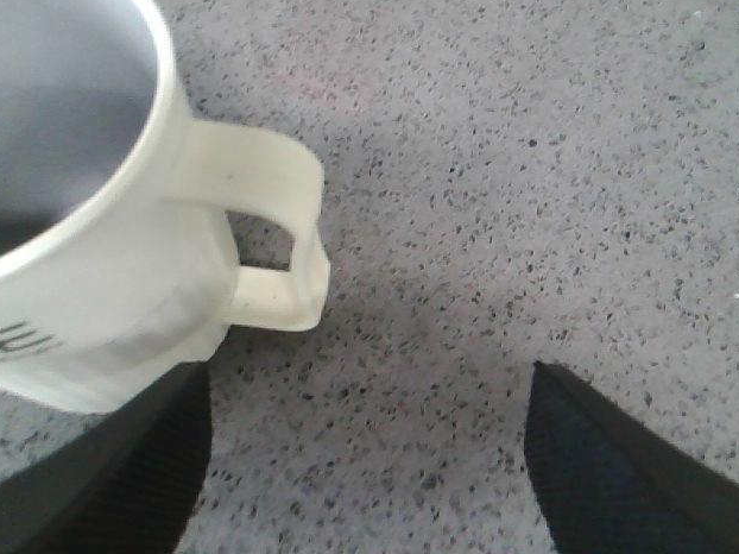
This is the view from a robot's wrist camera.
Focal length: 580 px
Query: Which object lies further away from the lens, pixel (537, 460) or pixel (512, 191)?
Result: pixel (512, 191)
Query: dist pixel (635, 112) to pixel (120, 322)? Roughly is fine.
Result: approximately 20 centimetres
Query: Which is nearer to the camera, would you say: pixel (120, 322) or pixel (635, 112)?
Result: pixel (120, 322)
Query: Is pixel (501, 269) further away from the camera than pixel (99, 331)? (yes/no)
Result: yes
